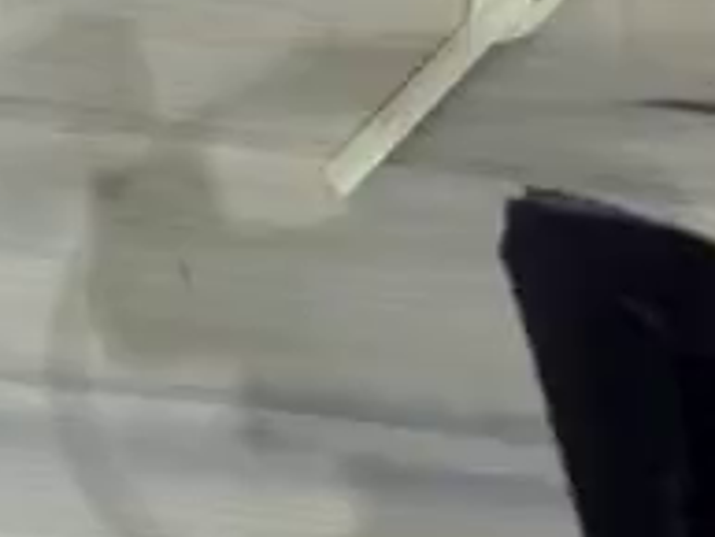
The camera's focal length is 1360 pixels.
**Question:** how far is the point at 5,124 from the wooden fork seen at 461,64 in real life
I need it in cm. A rough figure will do. Just the number.
**Answer:** 16

**Question:** What's the z-distance of the point at 5,124 from the camera in cm? A rough figure will do. Just the number.
**Answer:** 45

**Question:** Based on this photo, what's the distance between the point at 220,316 and the point at 227,75 in cm? A rough figure will do. Just the number.
**Answer:** 8

